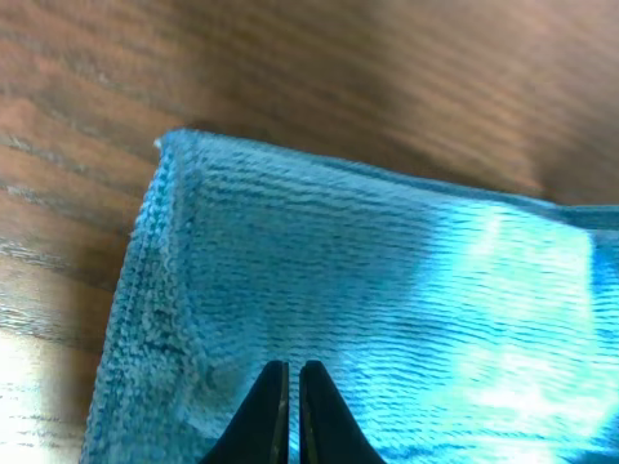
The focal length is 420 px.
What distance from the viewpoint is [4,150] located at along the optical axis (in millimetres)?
90

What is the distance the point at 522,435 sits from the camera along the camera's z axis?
0.467 feet

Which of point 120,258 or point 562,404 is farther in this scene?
point 562,404

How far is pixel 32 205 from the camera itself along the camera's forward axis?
92 millimetres

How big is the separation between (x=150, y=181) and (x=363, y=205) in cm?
5.7

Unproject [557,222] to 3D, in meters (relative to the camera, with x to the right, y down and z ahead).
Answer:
(0.084, -0.003, 0.145)

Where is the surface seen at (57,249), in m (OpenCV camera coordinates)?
(-0.059, 0.004, 0.095)

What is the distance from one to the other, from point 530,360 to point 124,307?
0.126 metres

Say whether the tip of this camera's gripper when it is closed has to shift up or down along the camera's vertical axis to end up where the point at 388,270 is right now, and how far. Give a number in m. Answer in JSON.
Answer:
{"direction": "up", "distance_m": 0.023}

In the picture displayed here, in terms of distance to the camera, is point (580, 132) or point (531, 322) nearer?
point (531, 322)

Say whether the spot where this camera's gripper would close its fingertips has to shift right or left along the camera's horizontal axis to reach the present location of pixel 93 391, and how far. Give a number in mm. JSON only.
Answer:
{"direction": "left", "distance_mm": 47}

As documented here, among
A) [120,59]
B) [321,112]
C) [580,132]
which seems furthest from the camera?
[580,132]

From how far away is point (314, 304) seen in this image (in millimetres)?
116

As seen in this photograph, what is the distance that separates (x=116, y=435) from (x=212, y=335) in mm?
31

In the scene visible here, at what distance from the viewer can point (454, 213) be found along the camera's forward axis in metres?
0.126

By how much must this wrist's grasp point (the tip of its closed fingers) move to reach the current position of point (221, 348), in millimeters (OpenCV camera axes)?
(-17, -4, 10)

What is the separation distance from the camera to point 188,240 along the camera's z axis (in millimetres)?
103

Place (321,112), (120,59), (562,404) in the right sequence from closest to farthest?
(120,59)
(321,112)
(562,404)

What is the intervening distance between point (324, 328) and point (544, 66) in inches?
5.09

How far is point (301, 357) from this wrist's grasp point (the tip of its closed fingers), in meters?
0.018

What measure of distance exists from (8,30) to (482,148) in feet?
0.462

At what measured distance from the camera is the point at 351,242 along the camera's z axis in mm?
118

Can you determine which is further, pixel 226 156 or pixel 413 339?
pixel 413 339

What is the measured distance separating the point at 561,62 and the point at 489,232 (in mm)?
84

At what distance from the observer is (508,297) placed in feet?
0.447

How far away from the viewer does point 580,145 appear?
0.554 feet

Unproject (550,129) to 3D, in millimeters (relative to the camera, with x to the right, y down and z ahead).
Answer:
(90, -39, 161)
